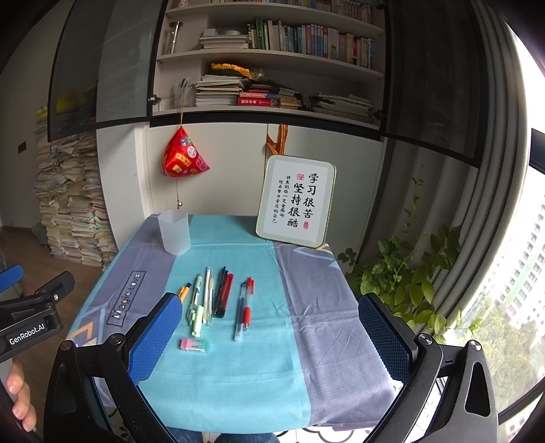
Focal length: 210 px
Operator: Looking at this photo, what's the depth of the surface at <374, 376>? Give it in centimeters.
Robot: 25.0 cm
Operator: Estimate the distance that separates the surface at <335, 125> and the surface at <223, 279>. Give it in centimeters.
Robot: 74.4 cm
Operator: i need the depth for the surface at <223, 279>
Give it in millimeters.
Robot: 428 mm
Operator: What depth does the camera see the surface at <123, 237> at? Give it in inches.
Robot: 34.7 in
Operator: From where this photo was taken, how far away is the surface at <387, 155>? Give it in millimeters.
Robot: 822 mm
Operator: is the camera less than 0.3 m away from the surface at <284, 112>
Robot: no
